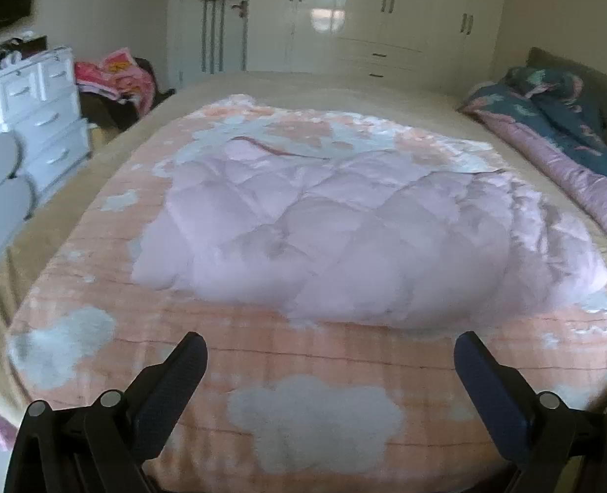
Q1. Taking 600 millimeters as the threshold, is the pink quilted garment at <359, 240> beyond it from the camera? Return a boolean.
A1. False

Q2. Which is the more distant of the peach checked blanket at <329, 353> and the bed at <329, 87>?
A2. The bed is deeper.

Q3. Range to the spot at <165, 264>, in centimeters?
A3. Its depth is about 23.0 centimeters.

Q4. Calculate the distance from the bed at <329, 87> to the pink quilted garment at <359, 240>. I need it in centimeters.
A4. Roughly 126.8 centimeters in a straight line.

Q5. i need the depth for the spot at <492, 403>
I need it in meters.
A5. Approximately 0.070 meters.

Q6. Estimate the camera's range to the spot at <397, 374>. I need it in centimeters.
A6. The depth is 26.8 centimeters.

